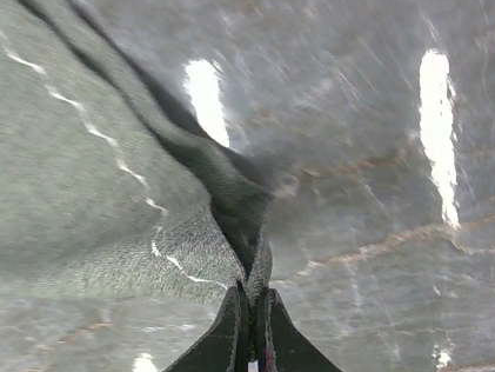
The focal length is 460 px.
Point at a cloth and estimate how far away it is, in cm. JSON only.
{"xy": [45, 179], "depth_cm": 21.8}
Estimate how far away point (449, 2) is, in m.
0.153
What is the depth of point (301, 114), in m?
0.180
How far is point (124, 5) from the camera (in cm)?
17.7
